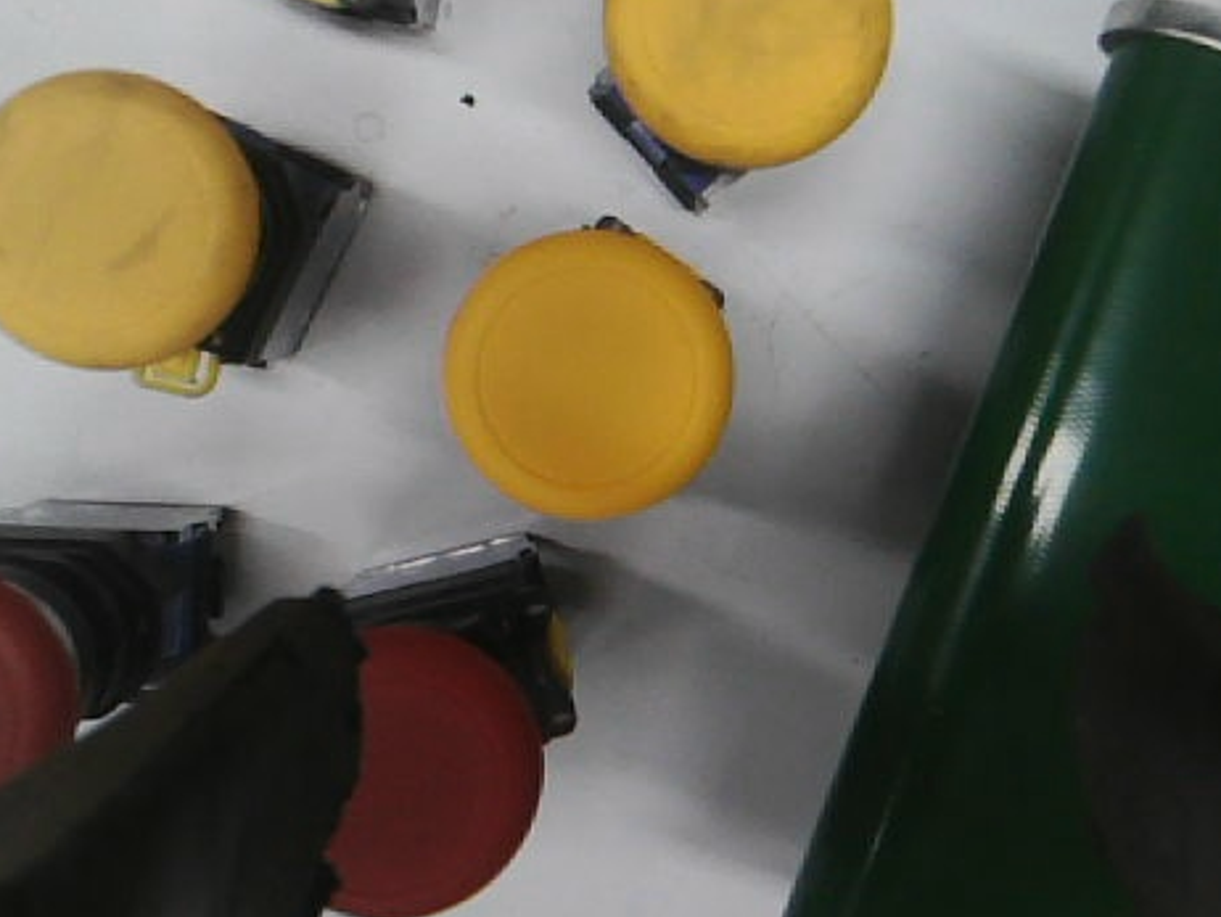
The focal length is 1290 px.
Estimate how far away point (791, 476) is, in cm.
24.7
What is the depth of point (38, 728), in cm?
16.7
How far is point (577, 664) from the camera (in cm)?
24.7
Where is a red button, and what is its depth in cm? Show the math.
Pixel: (442, 804)
Opposite edges: (420, 915), (464, 641)
Size in pixels = √((464 - 420)² + (915 - 641)²) = 278 px
Real size ≈ 3.6 cm
Distance = focal length · real size / size in pixels = 1290 · 3.6 / 278 = 16.7 cm
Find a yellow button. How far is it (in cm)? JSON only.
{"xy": [749, 1], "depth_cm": 16.9}
